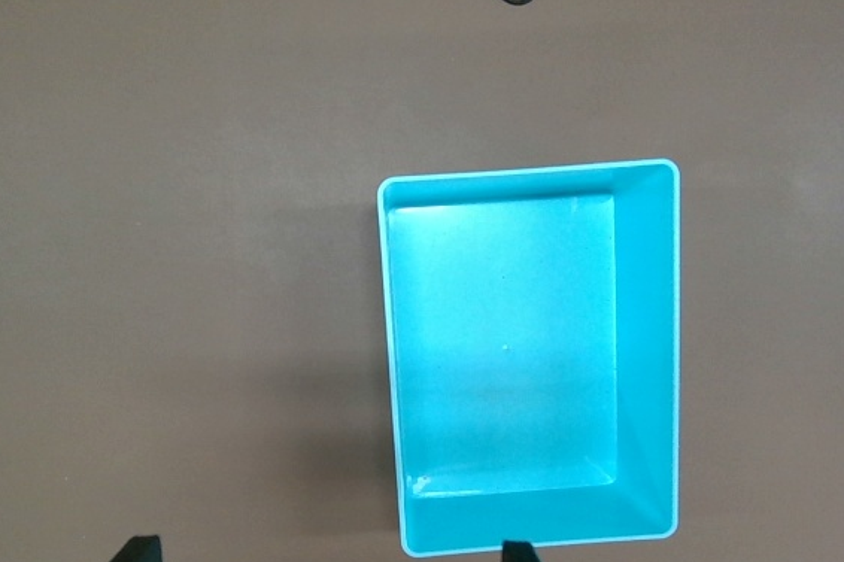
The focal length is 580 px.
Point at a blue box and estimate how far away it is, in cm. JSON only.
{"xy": [531, 279], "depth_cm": 56.5}
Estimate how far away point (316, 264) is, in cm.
56.3
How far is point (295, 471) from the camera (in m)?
0.591
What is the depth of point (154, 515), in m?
0.596
